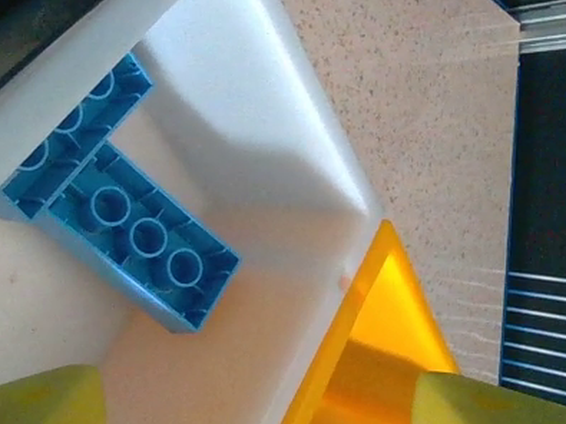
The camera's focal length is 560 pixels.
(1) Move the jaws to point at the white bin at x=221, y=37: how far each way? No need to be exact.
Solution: 0.01 metres left / 0.04 metres up
